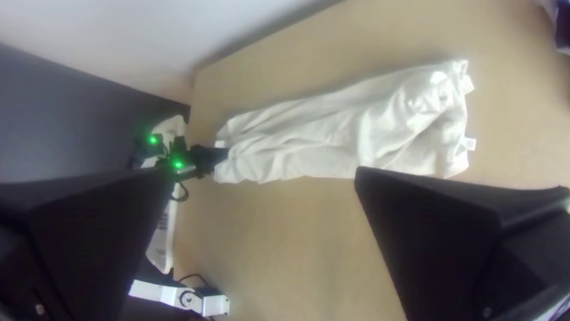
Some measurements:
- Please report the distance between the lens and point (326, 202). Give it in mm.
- about 500 millimeters
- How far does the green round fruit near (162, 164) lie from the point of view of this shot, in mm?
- This photo doesn't show any green round fruit.
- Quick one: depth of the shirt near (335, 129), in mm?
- about 463 millimeters
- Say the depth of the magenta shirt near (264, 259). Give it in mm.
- This image doesn't seem to have a magenta shirt in it.
